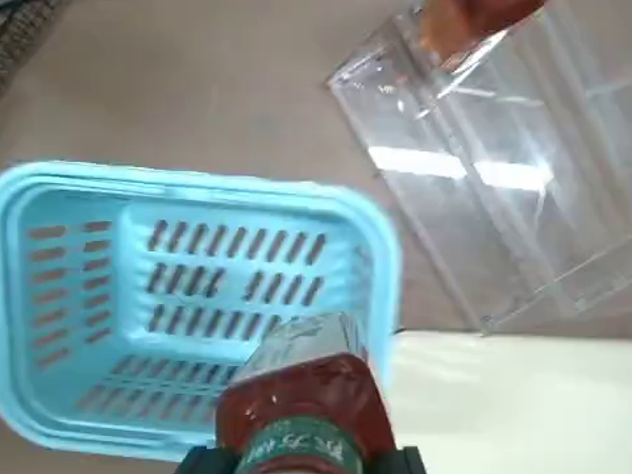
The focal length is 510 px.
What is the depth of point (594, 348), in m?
0.574
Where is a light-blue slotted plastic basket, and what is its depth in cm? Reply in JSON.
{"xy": [132, 283], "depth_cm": 56.6}
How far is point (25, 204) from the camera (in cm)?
39.4
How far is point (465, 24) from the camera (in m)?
0.324
